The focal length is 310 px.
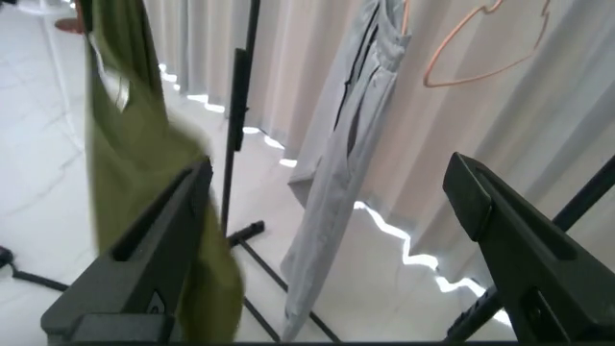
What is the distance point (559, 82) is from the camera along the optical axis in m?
0.872

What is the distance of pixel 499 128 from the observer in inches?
39.68

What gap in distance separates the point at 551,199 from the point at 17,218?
5.964 ft

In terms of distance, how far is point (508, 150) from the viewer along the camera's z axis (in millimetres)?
1025

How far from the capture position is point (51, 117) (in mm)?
1562

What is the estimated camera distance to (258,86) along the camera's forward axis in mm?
1718

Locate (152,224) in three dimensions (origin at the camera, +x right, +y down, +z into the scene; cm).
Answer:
(-5.3, 1.8, 10.8)

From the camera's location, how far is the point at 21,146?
1.367 meters

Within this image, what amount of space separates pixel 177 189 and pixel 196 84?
2.113 m

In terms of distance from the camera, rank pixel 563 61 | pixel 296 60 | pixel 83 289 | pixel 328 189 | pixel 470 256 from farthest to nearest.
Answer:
pixel 296 60 > pixel 470 256 > pixel 563 61 > pixel 328 189 > pixel 83 289

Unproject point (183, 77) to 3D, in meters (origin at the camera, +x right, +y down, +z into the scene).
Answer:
(-0.800, -0.618, 2.028)

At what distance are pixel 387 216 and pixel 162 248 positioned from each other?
4.690 ft

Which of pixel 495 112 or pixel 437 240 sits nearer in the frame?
pixel 495 112

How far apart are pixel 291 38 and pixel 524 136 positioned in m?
1.017

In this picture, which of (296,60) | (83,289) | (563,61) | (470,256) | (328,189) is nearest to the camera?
(83,289)

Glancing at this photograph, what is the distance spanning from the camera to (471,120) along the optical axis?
1.076 metres

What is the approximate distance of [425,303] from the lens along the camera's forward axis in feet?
3.920

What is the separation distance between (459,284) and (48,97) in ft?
7.452

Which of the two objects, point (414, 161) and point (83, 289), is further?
point (414, 161)

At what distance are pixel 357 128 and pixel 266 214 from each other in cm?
101.5

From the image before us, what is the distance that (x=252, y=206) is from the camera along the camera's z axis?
139.7cm

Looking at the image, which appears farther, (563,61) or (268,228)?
(268,228)

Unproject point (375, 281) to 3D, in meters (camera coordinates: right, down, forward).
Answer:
(0.273, 0.428, 1.225)
